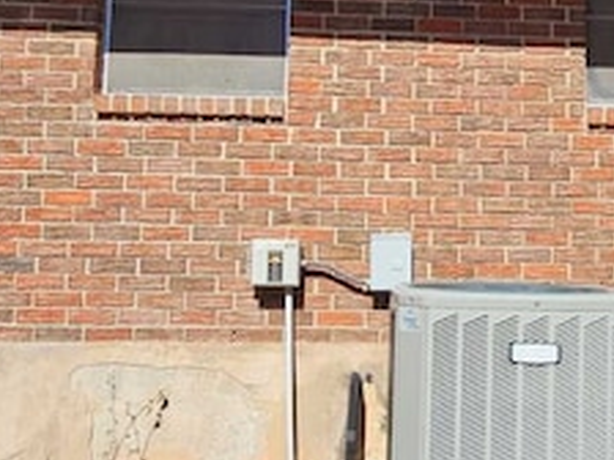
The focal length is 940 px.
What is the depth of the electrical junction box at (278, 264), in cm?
467.2
